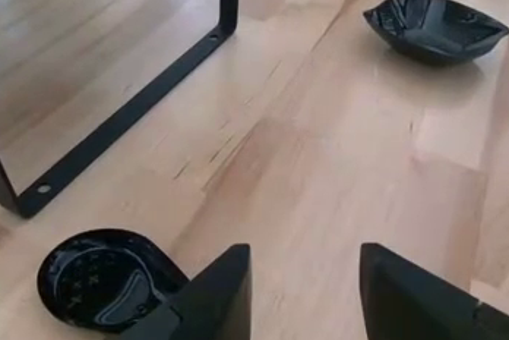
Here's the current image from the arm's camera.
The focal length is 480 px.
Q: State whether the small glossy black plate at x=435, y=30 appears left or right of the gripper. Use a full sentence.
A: To reach the small glossy black plate at x=435, y=30, the hand has to go right.
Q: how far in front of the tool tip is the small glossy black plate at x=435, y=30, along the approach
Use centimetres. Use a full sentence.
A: Looking down the gripper's axis, the fingertips are behind the small glossy black plate at x=435, y=30 by 28.3 centimetres.
